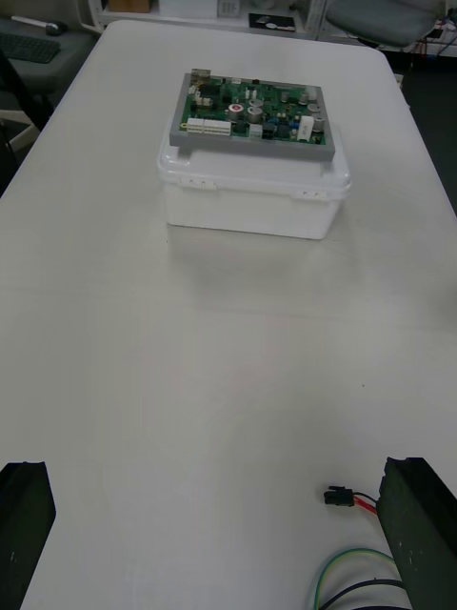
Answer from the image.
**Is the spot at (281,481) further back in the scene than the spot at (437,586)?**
Yes

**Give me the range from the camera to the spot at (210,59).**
About 90.1 cm

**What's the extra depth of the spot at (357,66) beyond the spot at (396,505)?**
About 86.6 cm

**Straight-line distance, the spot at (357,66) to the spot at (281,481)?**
About 103.1 cm

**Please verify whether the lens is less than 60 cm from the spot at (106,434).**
Yes

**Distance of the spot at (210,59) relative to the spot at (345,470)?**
About 94.1 cm

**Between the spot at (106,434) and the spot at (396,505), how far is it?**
About 33.4 cm

